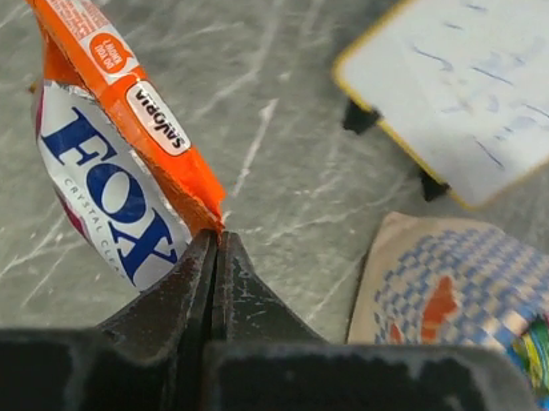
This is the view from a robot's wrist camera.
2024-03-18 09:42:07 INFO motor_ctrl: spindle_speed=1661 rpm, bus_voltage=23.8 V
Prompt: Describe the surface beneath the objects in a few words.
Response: Grey, marble-patterned surface with pale veins

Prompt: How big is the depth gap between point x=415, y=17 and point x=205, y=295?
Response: 0.362 m.

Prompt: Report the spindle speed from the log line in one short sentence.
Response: The spindle speed is 1661 rpm.

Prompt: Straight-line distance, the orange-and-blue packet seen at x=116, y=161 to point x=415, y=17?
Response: 0.382 m.

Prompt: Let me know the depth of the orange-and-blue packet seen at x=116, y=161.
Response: 0.154 m.

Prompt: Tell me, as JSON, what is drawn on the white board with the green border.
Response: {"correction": "The white board's border is yellow, not green.", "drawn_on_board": "scattered blue marks"}

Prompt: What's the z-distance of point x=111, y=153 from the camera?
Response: 0.154 m.

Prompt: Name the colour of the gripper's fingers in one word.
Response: Black

